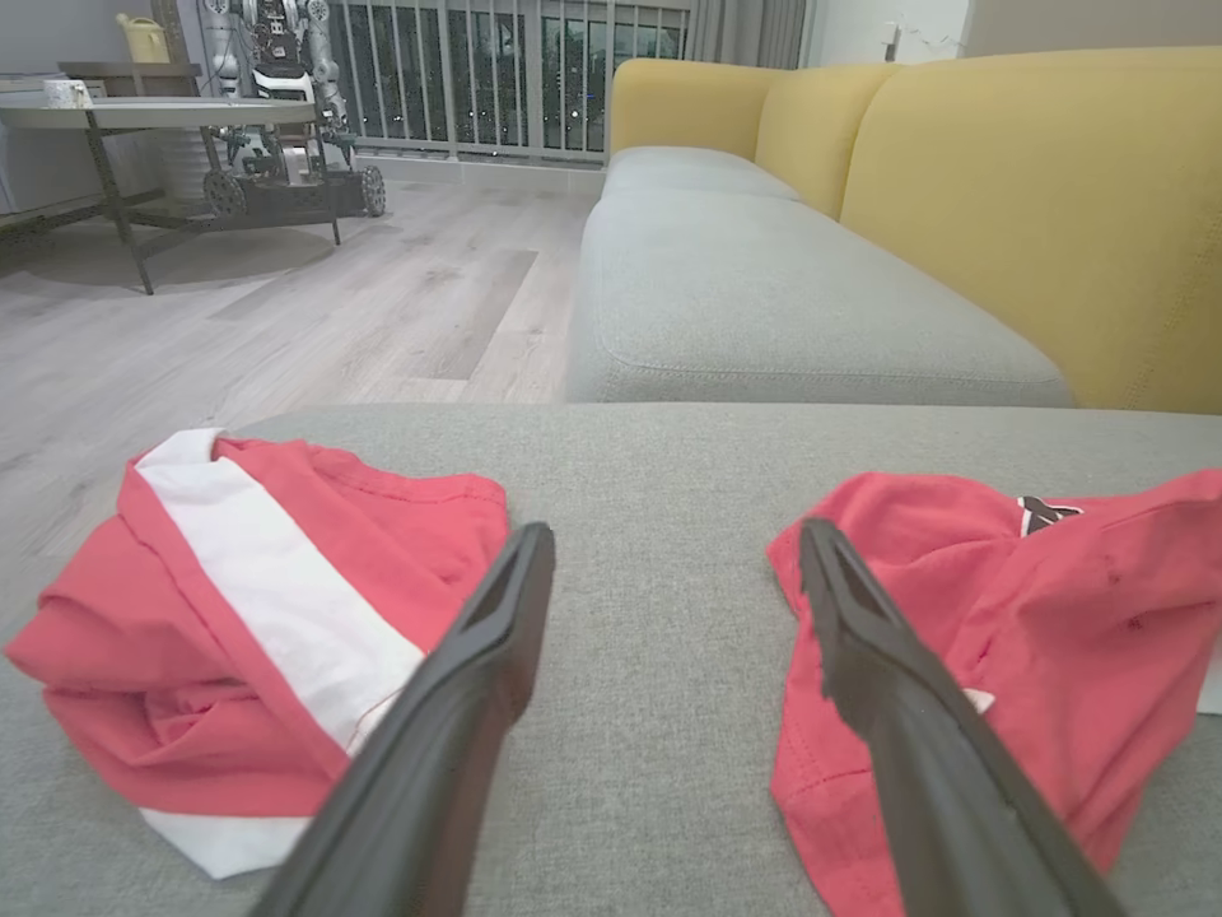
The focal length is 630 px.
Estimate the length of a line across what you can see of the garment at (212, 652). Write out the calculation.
Actual size ≈ 15.6 cm
Edge pixels: (115, 789), (353, 456)
Size in pixels = sqrt((353 - 115)^2 + (789 - 456)^2) = 409 px
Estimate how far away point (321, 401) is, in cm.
121.7
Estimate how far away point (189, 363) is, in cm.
133.2
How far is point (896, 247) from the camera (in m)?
1.222
